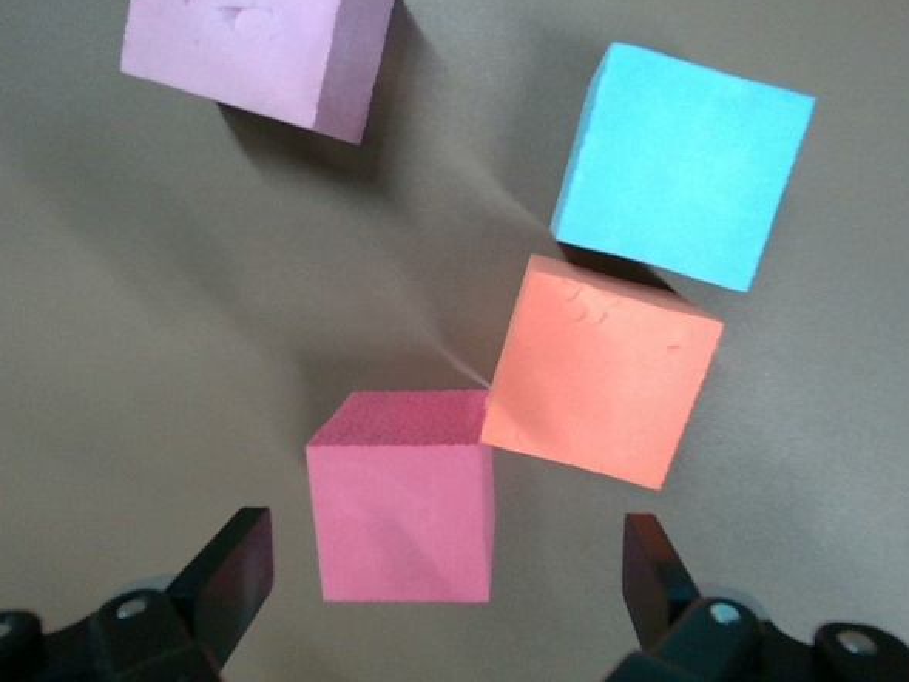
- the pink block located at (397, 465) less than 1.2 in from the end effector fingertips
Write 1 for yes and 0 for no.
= 0
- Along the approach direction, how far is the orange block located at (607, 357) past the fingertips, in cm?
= 2.8
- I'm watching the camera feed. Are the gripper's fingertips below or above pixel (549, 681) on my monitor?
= above
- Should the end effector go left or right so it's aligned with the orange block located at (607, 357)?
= right
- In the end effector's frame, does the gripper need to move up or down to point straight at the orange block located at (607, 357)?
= up
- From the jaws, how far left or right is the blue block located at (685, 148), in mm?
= 69 to the right
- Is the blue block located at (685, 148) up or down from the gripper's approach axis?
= up
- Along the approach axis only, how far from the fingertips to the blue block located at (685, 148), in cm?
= 2.0
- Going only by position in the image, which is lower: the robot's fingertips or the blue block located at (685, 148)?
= the robot's fingertips
